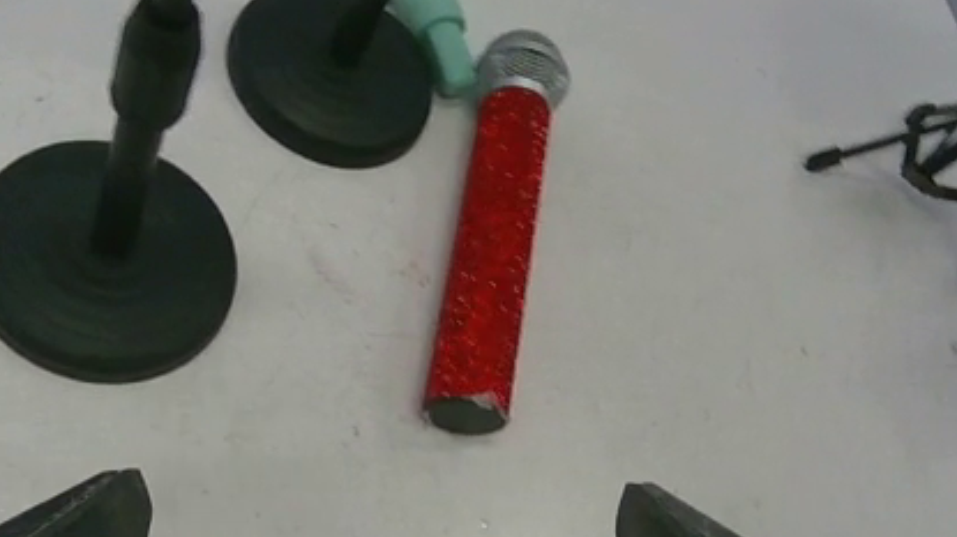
Query: Would moving the gripper 27 centimeters in its pointing direction leave it still before the red glitter microphone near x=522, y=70?
Result: yes
Query: In this wrist-cam shot, is the red glitter microphone on the left or the right side of the fingers?
Result: right
Query: Along the gripper's pointing direction, would the black stand near x=98, y=254 lie beyond a 13 centimeters advance?
Result: yes
Query: Determine the left-right offset of the black stand near x=98, y=254 from the fingertips. I need it in centimetres. Count right as positive.
Result: -12.2
